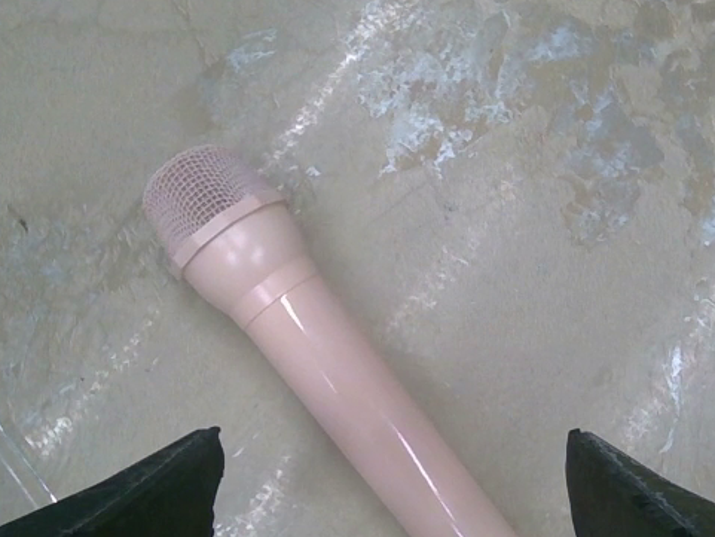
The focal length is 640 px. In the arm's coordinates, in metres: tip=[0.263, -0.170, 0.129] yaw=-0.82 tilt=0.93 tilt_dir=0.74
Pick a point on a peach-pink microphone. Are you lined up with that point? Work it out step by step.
Peach-pink microphone: pixel (360, 424)
Going straight down, the gripper lands at: (400, 427)
Offset right in the image ≈ -0.014 m
Offset up in the image ≈ 0.001 m
Image right, in the arm's axes = (cos(yaw), sin(yaw)) = (cos(-0.82), sin(-0.82)) = (0.682, -0.731)
Image up, in the arm's axes = (-sin(yaw), cos(yaw)) = (0.731, 0.682)
Move = offset right × image right + offset up × image up = -0.014 × (0.682, -0.731) + 0.001 × (0.731, 0.682) = (-0.009, 0.011) m
Target = tip + move = (0.263, -0.170) + (-0.009, 0.011) = (0.254, -0.159) m
Distance to move = √((-0.009)² + 0.011²) = 0.014 m
Lined up (within 0.02 m)? 0.014 < 0.02, so yes
